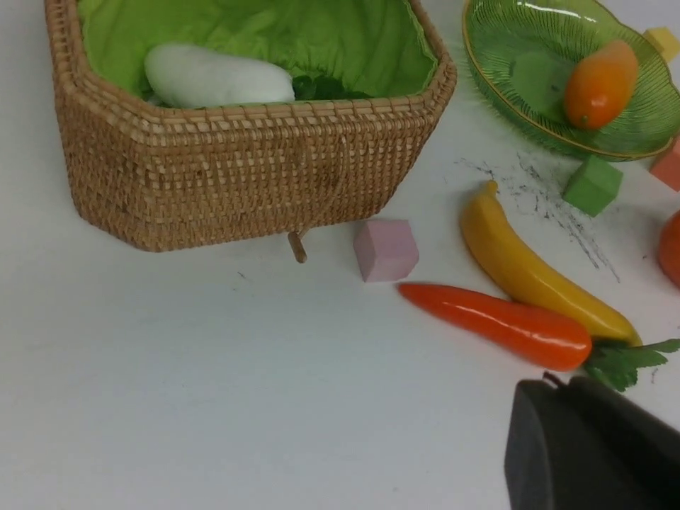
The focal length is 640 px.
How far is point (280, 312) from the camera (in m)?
0.467
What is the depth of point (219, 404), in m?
0.418
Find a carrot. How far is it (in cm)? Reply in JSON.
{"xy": [534, 331], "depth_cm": 46.8}
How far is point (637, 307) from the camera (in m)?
0.569
